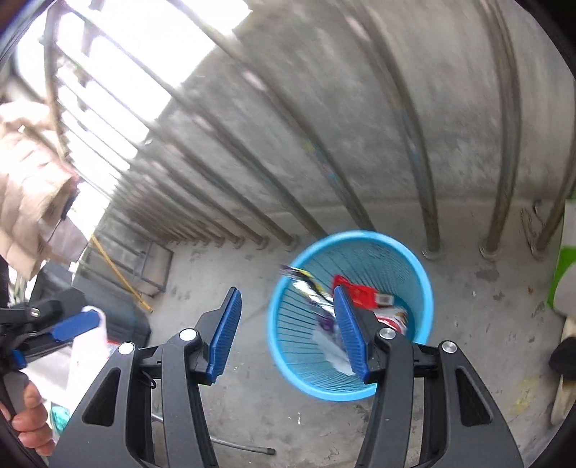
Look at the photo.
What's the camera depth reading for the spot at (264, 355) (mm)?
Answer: 539
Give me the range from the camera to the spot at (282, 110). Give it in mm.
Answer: 276
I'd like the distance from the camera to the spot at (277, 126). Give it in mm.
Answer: 453
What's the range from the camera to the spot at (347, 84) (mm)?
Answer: 311
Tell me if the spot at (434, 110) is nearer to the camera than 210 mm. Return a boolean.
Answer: False
